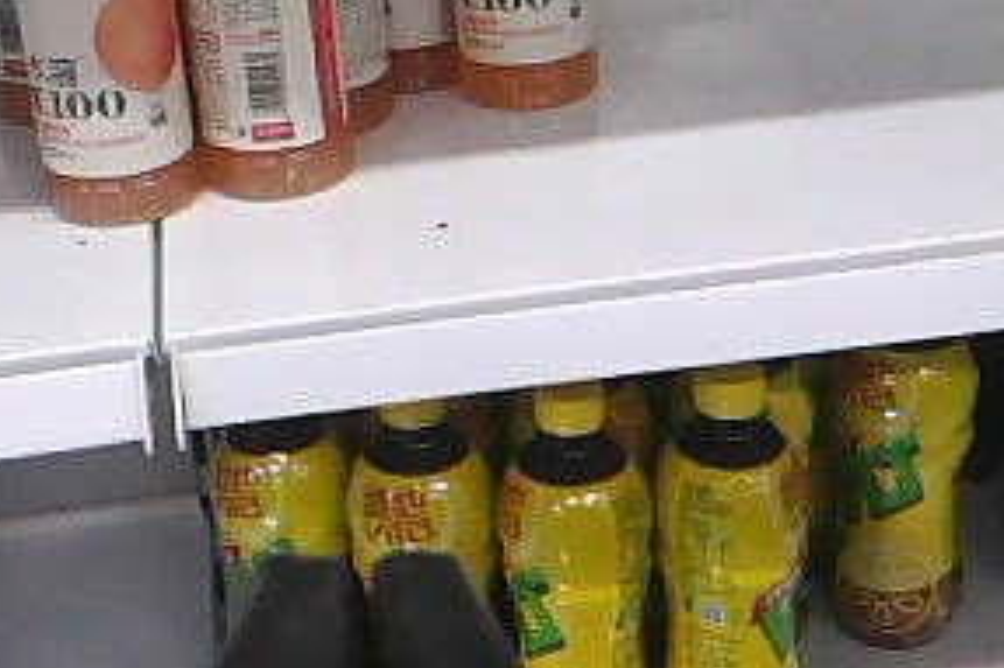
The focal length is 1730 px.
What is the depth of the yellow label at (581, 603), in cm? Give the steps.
True span ≈ 5.8 cm
Edge pixels: (512, 603), (645, 603)
Span in pixels = 645 - 512 = 133 px
Distance = focal length · true span / span in pixels = 1730 · 5.8 / 133 = 75.4 cm
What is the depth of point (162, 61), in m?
0.68
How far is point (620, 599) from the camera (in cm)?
75.1
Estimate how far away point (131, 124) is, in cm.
68.7
